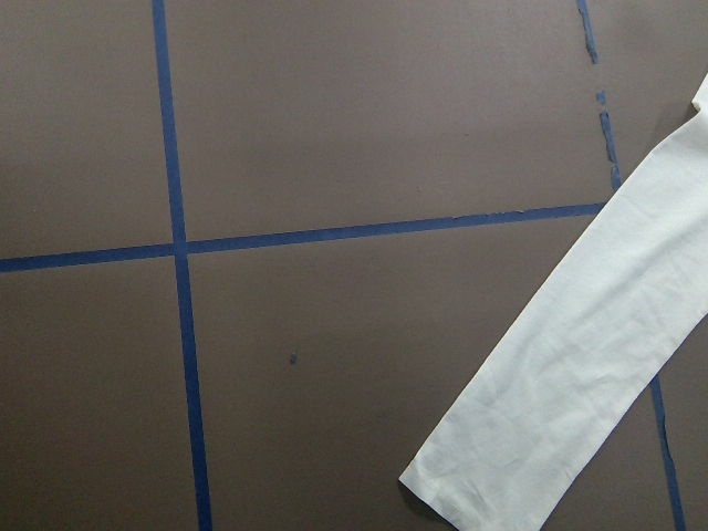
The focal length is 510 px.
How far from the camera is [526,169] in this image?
47.4 centimetres

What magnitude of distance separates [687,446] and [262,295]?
0.402 metres

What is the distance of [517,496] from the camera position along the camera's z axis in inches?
16.84

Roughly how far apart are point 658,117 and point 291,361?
0.426 meters

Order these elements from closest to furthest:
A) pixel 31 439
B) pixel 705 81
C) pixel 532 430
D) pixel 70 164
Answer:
pixel 31 439
pixel 70 164
pixel 532 430
pixel 705 81

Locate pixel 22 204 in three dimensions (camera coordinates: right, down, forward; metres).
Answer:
(-0.257, -0.050, 0.398)

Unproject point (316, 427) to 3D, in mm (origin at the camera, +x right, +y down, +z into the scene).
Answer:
(-30, 127, 412)

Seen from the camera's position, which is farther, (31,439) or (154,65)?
(154,65)

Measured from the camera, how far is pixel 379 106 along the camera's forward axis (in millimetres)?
459

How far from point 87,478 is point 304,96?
0.348 meters

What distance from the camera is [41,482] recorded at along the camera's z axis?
0.374 meters

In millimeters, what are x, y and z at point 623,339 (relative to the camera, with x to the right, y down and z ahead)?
(243, 64, 464)

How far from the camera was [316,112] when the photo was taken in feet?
1.470

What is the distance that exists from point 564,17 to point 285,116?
11.68 inches

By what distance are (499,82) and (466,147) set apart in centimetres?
7.5

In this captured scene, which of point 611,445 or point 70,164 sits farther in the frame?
point 611,445

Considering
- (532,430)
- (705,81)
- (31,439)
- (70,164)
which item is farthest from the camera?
(705,81)

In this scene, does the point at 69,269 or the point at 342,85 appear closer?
the point at 69,269

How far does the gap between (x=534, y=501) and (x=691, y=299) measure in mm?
241

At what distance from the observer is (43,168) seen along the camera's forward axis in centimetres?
40.4

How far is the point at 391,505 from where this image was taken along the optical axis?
0.414 metres

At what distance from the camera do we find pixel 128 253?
1.334 ft

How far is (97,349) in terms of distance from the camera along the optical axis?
0.393 meters
